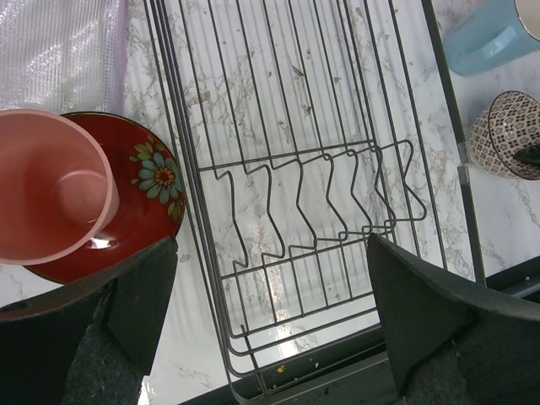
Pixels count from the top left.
(1) The rack near (297, 110) sits on which side of the fingers, left or right?
Solution: Right
(2) Which way must you shift to be aligned with the salmon-pink mug near (59, 194): left or right?
Solution: Left
(3) How far forward of the tool tip is the salmon-pink mug near (59, 194), along the tool axis? Spell it out.
Solution: Eleven centimetres
(4) What lateral correction lines the TCP up with the light blue mug near (499, 33)? Spell it out.
Solution: Twenty-five centimetres right
(5) What forward distance along the gripper's axis separates the fingertips from the rack near (297, 110)? Spell it out.
Solution: Twenty-five centimetres
(6) How far must I push the gripper forward so the fingertips line up with the light blue mug near (499, 33)? Spell it out.
Solution: Thirty centimetres
